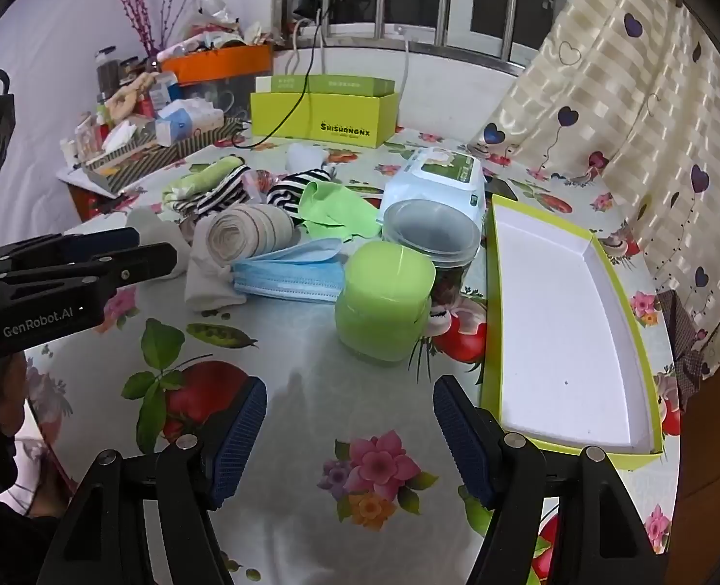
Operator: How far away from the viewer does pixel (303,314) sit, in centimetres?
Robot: 21.2
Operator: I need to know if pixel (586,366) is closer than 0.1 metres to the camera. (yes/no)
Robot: no
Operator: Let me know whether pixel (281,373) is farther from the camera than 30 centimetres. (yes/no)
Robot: no
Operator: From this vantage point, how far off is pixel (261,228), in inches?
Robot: 7.8
